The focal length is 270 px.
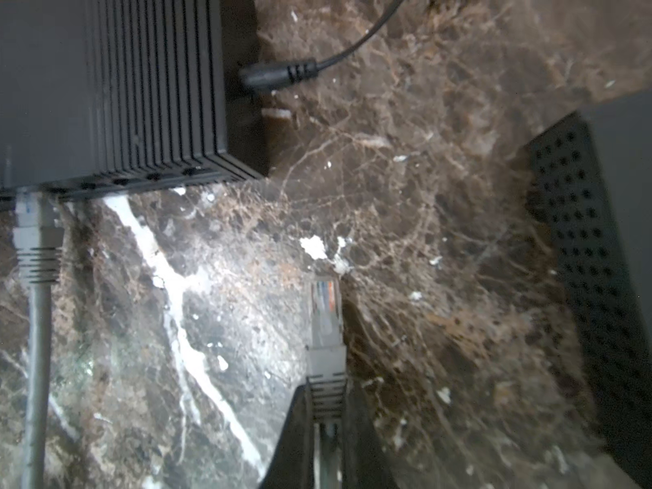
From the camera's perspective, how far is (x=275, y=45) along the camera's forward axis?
109 millimetres

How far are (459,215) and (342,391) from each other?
6.8 cm

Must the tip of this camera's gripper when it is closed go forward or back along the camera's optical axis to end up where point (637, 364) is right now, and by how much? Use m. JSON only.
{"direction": "back", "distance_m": 0.027}

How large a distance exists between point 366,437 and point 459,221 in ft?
0.228

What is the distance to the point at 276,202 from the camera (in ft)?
0.353

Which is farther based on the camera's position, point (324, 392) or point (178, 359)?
point (178, 359)

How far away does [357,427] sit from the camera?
73mm

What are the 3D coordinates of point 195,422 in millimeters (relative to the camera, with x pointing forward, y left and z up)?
(113, 53, -68)

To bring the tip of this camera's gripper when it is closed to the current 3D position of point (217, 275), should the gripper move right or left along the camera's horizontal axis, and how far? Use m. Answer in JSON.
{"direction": "left", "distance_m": 0.044}

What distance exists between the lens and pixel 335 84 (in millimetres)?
104

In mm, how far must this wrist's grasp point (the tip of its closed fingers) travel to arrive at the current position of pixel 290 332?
25

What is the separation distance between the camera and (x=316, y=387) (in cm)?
8.9

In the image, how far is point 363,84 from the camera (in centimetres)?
10.2

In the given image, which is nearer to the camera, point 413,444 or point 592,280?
point 592,280

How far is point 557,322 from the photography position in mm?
90

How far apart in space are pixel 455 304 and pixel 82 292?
0.513 feet

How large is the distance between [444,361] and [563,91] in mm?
94

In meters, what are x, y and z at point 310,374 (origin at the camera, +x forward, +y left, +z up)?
(0.090, 0.005, -0.040)

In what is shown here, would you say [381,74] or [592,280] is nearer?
[592,280]

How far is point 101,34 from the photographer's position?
9.3 centimetres

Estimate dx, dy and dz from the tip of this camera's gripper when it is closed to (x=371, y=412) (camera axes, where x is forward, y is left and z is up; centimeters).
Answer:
(0.6, -1.7, -0.8)

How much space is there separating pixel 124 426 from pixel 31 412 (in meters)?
0.033

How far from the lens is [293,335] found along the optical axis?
0.106 m

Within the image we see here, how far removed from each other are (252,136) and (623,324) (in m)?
0.120

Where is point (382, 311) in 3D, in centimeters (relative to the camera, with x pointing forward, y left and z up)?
(10.0, -2.1, -2.3)
